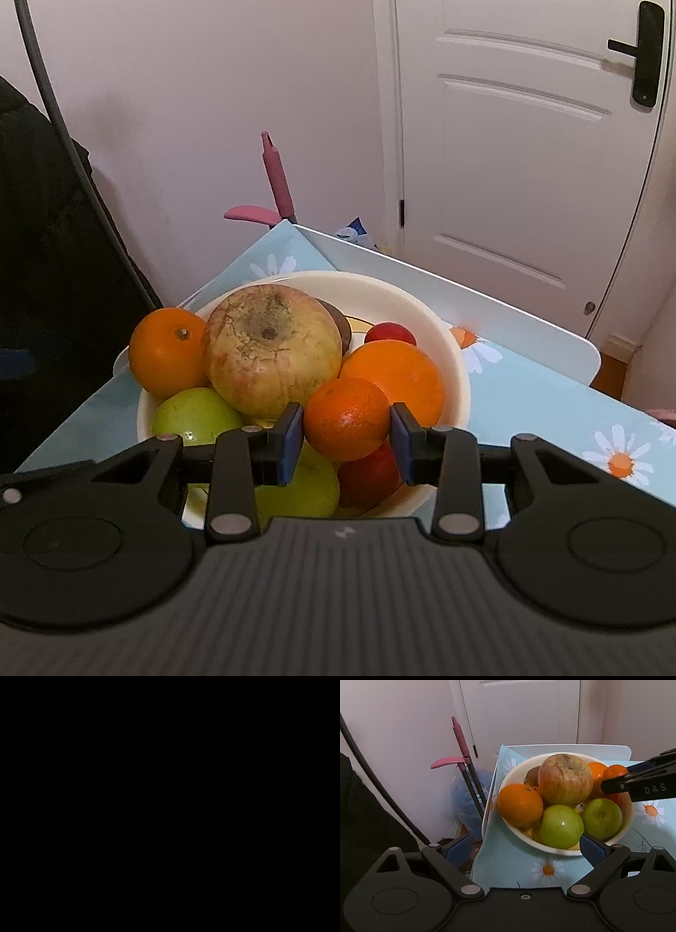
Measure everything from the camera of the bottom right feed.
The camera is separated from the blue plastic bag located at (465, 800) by 88.1 cm.
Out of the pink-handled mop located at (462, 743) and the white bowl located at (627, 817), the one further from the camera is the pink-handled mop.
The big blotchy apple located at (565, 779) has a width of 7.0 cm.
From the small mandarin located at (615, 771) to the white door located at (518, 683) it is 103.5 cm.
